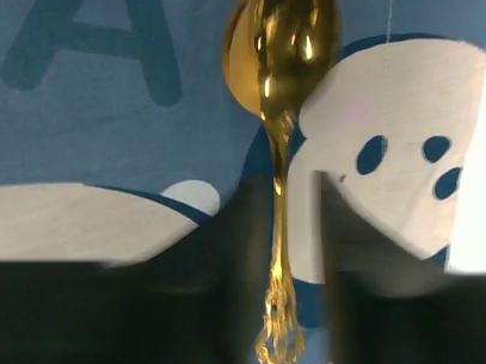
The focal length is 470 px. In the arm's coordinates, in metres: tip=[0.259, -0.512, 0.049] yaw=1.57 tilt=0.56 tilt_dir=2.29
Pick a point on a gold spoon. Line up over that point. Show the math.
Gold spoon: pixel (280, 50)
Spot straight below the gripper: (254, 141)
Gap right in the picture: about 0.000 m
Gap up in the picture: about 0.044 m
Picture right, in the arm's axes = (cos(yaw), sin(yaw)) = (cos(1.57), sin(1.57)) = (0.001, 1.000)
Picture up, in the arm's axes = (-sin(yaw), cos(yaw)) = (-1.000, 0.001)
Move = gap right * picture right + gap up * picture up = 0.000 * (0.001, 1.000) + 0.044 * (-1.000, 0.001) = (-0.044, 0.000) m
Target = tip + move = (0.259, -0.512) + (-0.044, 0.000) = (0.215, -0.512) m
Distance to move = sqrt((-0.044)^2 + 0.000^2) = 0.044 m
Lined up already (within 0.02 m)? 0.044 >= 0.02, so no
